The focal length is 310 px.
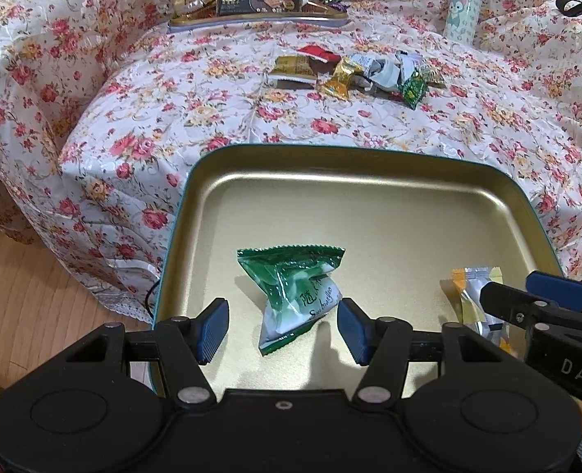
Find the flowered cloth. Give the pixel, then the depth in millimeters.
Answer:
(241, 110), 291 millimeters

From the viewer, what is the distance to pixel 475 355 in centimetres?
7.6

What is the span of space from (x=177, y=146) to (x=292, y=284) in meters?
0.172

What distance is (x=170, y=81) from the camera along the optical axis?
1.052 ft

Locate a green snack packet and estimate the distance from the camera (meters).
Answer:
[297, 290], 0.179 meters

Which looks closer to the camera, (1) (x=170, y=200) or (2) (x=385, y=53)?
(1) (x=170, y=200)

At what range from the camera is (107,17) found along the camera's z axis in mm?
306

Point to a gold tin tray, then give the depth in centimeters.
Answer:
[364, 196], 25.5 centimeters

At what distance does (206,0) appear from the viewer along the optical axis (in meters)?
0.381

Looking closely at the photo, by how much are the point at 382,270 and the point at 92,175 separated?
28.3cm

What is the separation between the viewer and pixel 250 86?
31.4 centimetres

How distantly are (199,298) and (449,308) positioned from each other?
18.4 cm

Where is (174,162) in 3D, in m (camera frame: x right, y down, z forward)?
(-0.104, -0.066, 0.255)

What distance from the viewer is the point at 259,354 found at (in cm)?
18.6

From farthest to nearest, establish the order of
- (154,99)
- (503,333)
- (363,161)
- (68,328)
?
(68,328) > (154,99) > (363,161) > (503,333)

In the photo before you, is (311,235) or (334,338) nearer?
(334,338)

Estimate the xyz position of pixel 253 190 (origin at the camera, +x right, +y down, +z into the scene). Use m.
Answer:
(-0.031, -0.038, 0.252)

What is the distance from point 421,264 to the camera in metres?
0.225

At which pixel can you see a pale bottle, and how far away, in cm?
[467,7], 38.5 cm

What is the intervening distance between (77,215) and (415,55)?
46.8 centimetres

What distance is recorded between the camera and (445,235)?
0.239 meters
